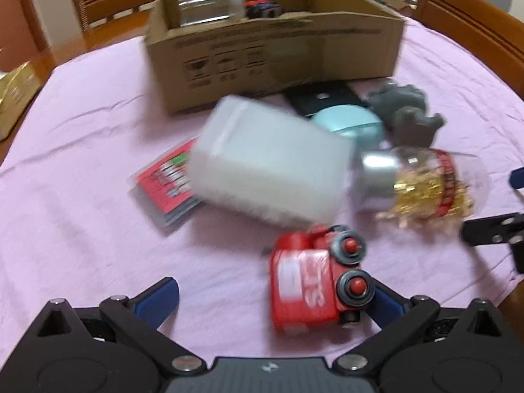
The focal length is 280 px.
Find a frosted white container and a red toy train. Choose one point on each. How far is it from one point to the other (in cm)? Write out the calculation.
Frosted white container: at (258, 160), depth ≈ 14.1 cm
Red toy train: at (320, 284), depth ≈ 12.5 cm
Gap in the image plane ≈ 6.6 cm
Depth gap = 14.1 - 12.5 = 1.6 cm
Straight-line distance = √(gap in the image plane² + depth gap²) = √(6.6² + 1.6²) = 6.8 cm
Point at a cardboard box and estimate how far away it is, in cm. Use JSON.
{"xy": [332, 33], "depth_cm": 20.9}
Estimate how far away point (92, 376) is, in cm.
4.7
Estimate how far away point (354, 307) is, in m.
0.119
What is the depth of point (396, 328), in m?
0.073
